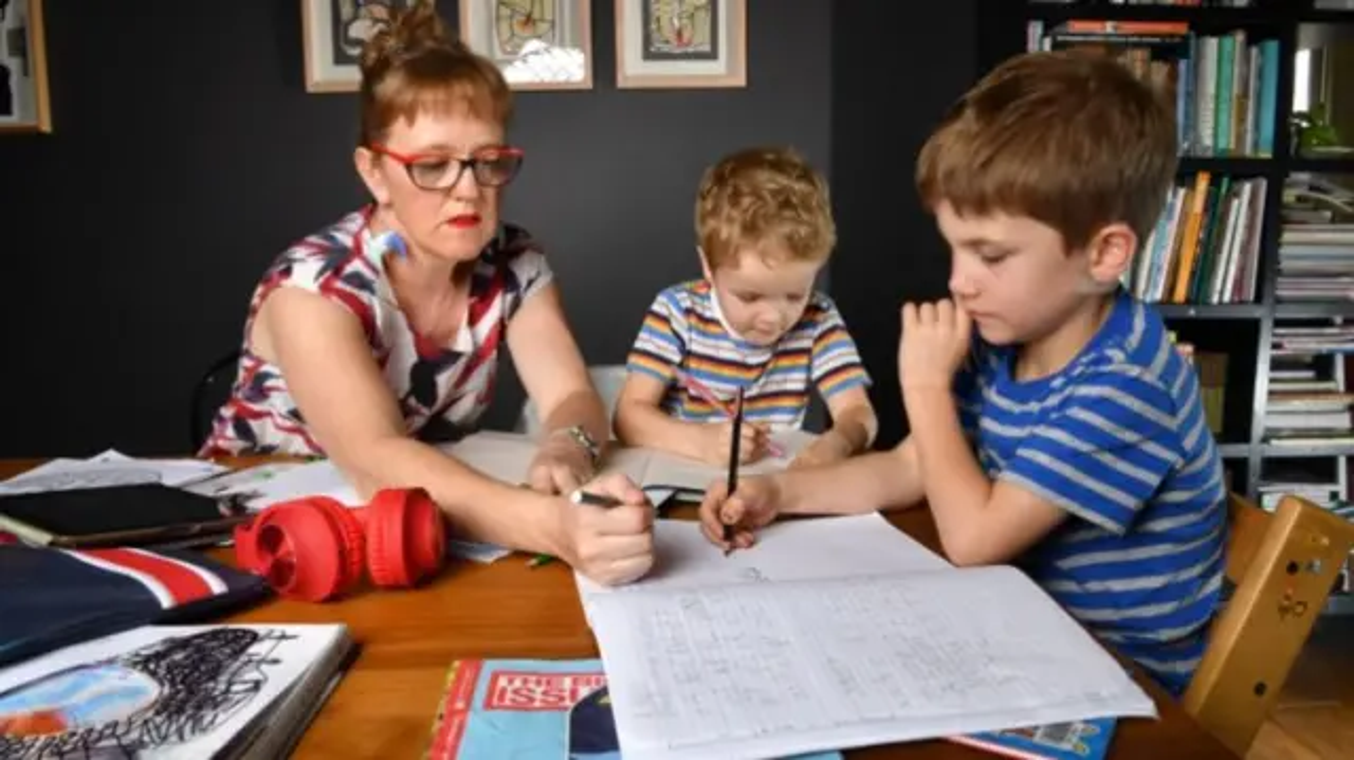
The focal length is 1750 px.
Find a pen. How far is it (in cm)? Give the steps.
Pixel: (733, 468)
Edges: (726, 555), (739, 388)
Span in pixels = √((739 - 726)² + (555 - 388)²) = 168 px
True span ≈ 13.6 cm
Depth = focal length × true span / span in pixels = 1750 × 13.6 / 168 = 141.7 cm
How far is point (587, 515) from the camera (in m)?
1.29
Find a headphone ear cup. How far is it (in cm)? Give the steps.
Pixel: (303, 547)
Edges: (235, 540), (360, 553)
Span in pixels = √((360 - 235)² + (553 - 540)²) = 126 px
True span ≈ 9.2 cm
Depth = focal length × true span / span in pixels = 1750 × 9.2 / 126 = 127.8 cm
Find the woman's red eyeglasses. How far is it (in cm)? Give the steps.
Pixel: (453, 168)
Edges: (373, 151), (521, 166)
Span in pixels = √((521 - 373)² + (166 - 151)²) = 149 px
True span ≈ 14.5 cm
Depth = focal length × true span / span in pixels = 1750 × 14.5 / 149 = 170.3 cm
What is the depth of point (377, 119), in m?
1.73
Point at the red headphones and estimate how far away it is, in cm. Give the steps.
Pixel: (343, 543)
Edges: (235, 553), (445, 534)
Span in pixels = √((445 - 235)² + (553 - 534)²) = 211 px
True span ≈ 15.5 cm
Depth = focal length × true span / span in pixels = 1750 × 15.5 / 211 = 128.6 cm
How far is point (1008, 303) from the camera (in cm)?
143.1
